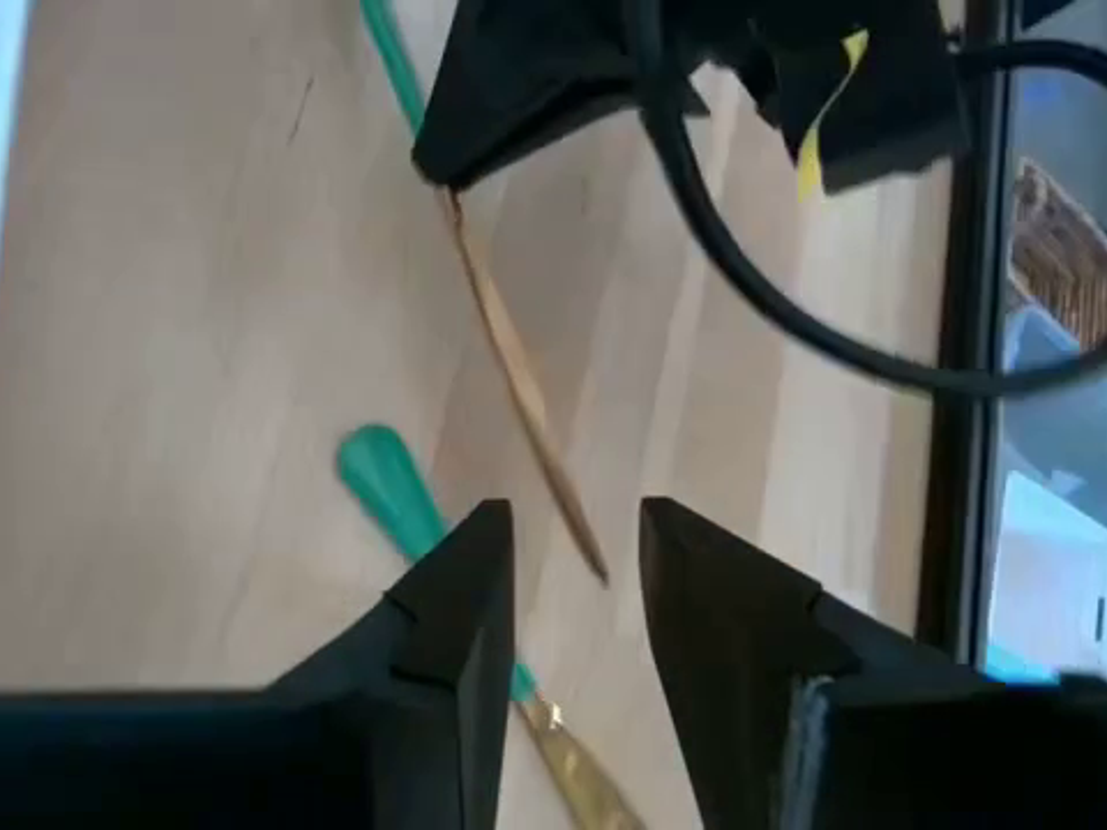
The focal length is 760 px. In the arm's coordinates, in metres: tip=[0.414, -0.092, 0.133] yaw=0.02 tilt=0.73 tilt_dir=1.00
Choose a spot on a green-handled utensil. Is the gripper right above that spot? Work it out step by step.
Green-handled utensil: pixel (381, 476)
Where the gripper would land: (338, 568)
Gap right in the image ≈ 0.011 m
Gap up in the image ≈ 0.029 m
Image right, in the arm's axes = (cos(yaw), sin(yaw)) = (cos(0.02), sin(0.02)) = (1.000, 0.020)
Image up, in the arm's axes = (-sin(yaw), cos(yaw)) = (-0.020, 1.000)
Move = gap right × image right + gap up × image up = 0.011 × (1.000, 0.020) + 0.029 × (-0.020, 1.000) = (0.010, 0.029) m
Target = tip + move = (0.414, -0.092) + (0.010, 0.029) = (0.424, -0.063) m
Length of the move = √(0.010² + 0.029²) = 0.031 m
Lined up (within 0.02 m)? 0.031 ≥ 0.02, so no
